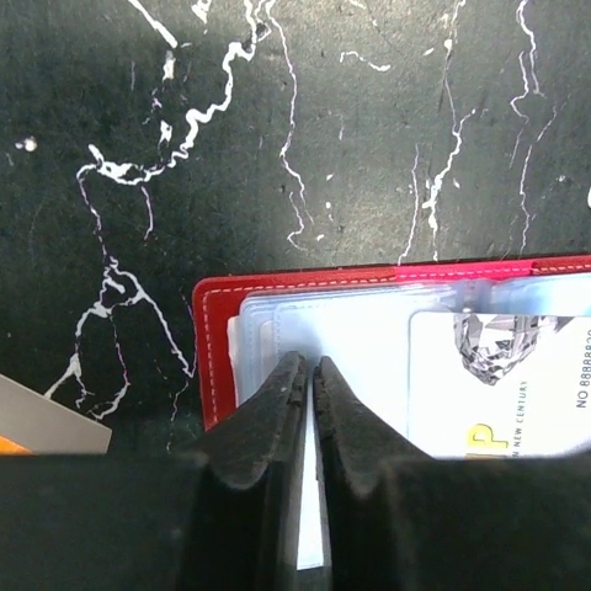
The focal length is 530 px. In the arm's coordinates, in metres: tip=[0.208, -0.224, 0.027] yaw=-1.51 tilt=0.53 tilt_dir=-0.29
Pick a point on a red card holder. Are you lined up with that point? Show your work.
Red card holder: pixel (222, 292)
Spot straight below the gripper: (301, 350)
Offset right in the picture ~ -0.022 m
Offset up in the picture ~ 0.018 m
Picture right, in the arm's axes = (cos(yaw), sin(yaw)) = (cos(-1.51), sin(-1.51)) = (0.061, -0.998)
Picture up, in the arm's axes = (-sin(yaw), cos(yaw)) = (0.998, 0.061)
Move = offset right * picture right + offset up * picture up = -0.022 * (0.061, -0.998) + 0.018 * (0.998, 0.061) = (0.017, 0.023) m
Goal = tip + move = (0.208, -0.224) + (0.017, 0.023) = (0.225, -0.201) m
Distance to move = sqrt(0.017**2 + 0.023**2) = 0.029 m
Lined up (within 0.02 m)? 0.029 >= 0.02, so no
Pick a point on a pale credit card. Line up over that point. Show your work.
Pale credit card: pixel (507, 372)
Spot straight below the gripper: (301, 350)
Offset right in the picture ~ 0.057 m
Offset up in the picture ~ -0.003 m
Picture right, in the arm's axes = (cos(yaw), sin(yaw)) = (cos(-1.51), sin(-1.51)) = (0.061, -0.998)
Picture up, in the arm's axes = (-sin(yaw), cos(yaw)) = (0.998, 0.061)
Move = offset right * picture right + offset up * picture up = 0.057 * (0.061, -0.998) + (-0.003) * (0.998, 0.061) = (0.000, -0.057) m
Goal = tip + move = (0.208, -0.224) + (0.000, -0.057) = (0.208, -0.281) m
Distance to move = sqrt(0.000**2 + (-0.057)**2) = 0.057 m
Lined up before moving (within 0.02 m)? 0.057 >= 0.02, so no
